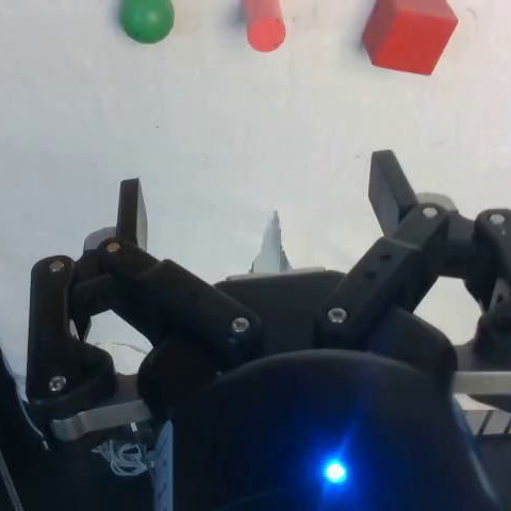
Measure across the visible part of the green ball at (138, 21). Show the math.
Real size ~ 4.1 cm
Endpoints: (120, 21), (172, 21)
Size in pixels = 172 - 120 = 52 px
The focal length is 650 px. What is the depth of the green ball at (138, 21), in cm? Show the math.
Distance from the camera = focal length * real size / size in pixels = 650 * 4.1 / 52 = 51.2 cm
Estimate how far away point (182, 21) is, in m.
0.546
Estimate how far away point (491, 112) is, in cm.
60.9
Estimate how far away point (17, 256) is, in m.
0.754
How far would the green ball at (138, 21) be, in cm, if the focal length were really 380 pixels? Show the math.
Distance from the camera = focal length * real size / size in pixels = 380 * 4.1 / 52 = 30.0 cm
